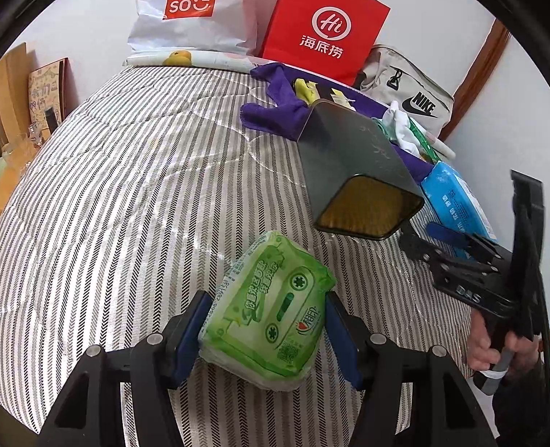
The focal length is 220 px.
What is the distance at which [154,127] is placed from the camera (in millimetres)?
191

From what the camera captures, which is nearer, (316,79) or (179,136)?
(179,136)

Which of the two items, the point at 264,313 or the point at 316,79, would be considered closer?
the point at 264,313

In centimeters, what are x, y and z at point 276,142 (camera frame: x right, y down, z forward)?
(0.2, -8.8, 23.0)

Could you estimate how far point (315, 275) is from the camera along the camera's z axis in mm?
118

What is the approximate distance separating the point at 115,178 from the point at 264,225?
0.418 feet

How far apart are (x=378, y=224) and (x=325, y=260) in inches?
2.23

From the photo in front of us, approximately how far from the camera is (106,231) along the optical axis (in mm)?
118

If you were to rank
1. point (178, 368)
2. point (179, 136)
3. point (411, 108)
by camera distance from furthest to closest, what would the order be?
point (411, 108)
point (179, 136)
point (178, 368)

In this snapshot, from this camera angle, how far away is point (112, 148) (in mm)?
160

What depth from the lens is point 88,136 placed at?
0.524 feet

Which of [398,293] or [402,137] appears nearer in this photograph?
[398,293]

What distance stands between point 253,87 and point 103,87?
248 mm

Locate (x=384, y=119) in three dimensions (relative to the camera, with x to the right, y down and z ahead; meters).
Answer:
(0.204, -0.196, 0.347)

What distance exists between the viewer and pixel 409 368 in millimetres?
58

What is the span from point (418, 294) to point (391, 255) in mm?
48

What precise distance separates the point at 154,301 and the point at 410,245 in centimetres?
21.4

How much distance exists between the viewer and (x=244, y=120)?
229 millimetres

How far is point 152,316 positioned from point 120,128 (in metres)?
0.20

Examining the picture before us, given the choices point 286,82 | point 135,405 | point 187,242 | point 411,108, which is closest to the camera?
point 135,405

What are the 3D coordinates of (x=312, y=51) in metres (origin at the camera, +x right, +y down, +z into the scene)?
(0.085, -0.373, 0.369)

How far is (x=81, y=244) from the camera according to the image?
0.11m

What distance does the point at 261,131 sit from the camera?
0.23 m
